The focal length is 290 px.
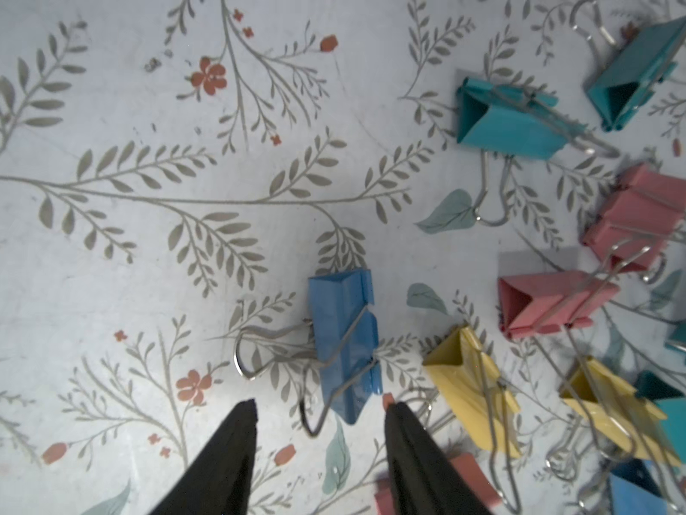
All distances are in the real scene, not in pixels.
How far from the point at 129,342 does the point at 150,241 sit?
0.119 feet

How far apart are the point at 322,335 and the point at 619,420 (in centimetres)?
14.8

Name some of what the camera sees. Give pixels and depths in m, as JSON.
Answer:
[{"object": "blue clip", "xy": [345, 348], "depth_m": 0.112}]

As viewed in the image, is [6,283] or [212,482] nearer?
[212,482]

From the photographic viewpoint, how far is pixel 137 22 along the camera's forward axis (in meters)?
0.10

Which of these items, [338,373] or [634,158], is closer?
[338,373]

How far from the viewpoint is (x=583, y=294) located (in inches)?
5.61

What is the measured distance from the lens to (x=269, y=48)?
11.2 centimetres

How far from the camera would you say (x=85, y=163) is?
97 millimetres

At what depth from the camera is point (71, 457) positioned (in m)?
0.10

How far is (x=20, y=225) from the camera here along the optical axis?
0.304 feet

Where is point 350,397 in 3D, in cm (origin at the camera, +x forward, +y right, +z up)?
(11.5, 0.2, -5.1)

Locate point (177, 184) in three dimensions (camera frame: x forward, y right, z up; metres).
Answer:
(0.106, -0.063, 0.026)

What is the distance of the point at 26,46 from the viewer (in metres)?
0.09

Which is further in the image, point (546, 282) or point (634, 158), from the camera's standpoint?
point (634, 158)

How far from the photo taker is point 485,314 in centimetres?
14.8

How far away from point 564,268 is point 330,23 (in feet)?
0.53

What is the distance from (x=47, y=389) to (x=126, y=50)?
11.8cm
